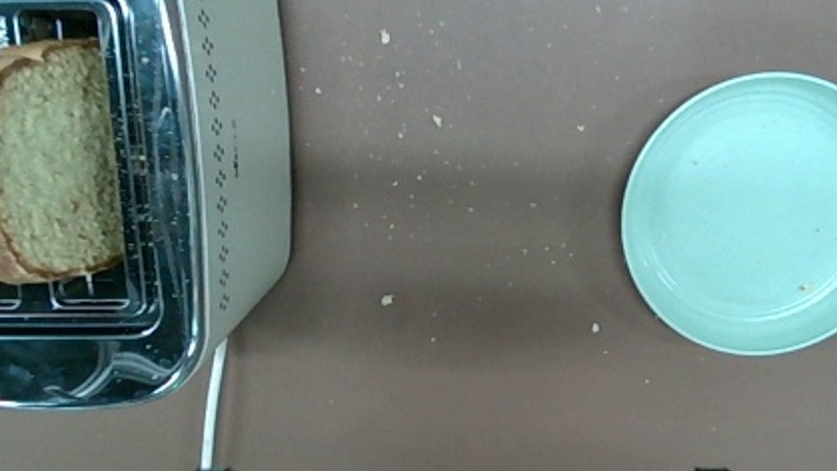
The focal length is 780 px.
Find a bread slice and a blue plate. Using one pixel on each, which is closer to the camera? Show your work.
Bread slice: pixel (26, 134), depth ≈ 32.2 cm
Blue plate: pixel (764, 214), depth ≈ 54.6 cm
Depths: 32.2 < 54.6
Answer: bread slice
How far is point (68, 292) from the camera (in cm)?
36.7
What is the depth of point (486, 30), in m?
0.520
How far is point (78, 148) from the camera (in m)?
0.354
